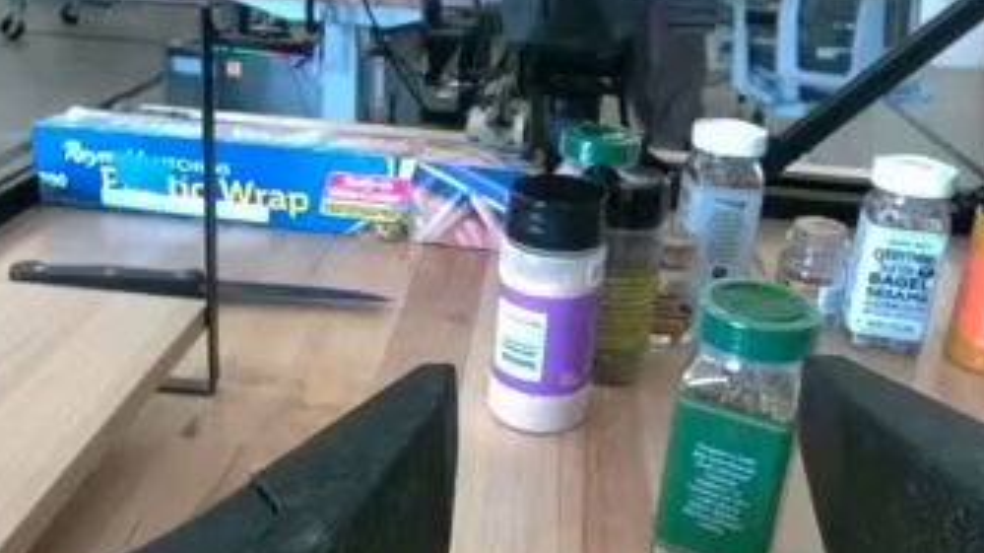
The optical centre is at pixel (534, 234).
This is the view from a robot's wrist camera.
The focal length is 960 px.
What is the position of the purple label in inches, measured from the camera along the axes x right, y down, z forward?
(0.2, 1.6, 16.4)
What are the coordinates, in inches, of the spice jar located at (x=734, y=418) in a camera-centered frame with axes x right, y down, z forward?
(2.7, 2.4, 12.7)
